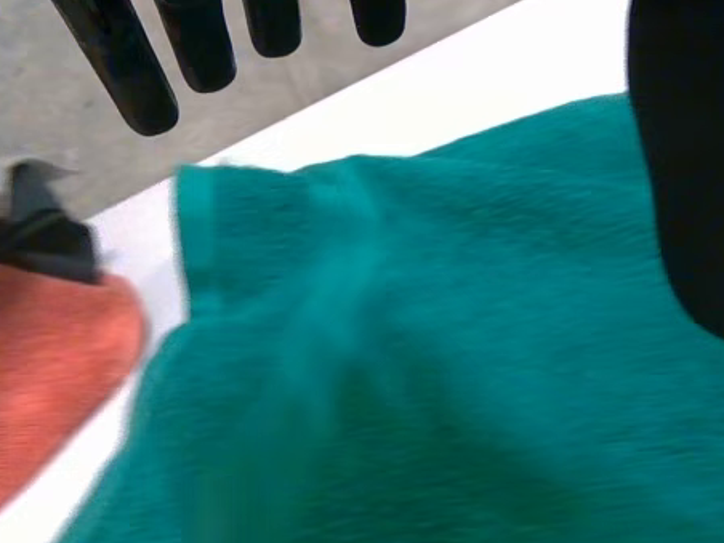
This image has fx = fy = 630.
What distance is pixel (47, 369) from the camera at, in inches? 11.3 in
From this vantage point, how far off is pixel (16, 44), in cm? 59.0 cm
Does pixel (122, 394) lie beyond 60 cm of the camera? nope
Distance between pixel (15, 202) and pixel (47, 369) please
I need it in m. 0.095 m
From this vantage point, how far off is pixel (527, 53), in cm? 53.6 cm
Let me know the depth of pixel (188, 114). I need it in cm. 67.2 cm
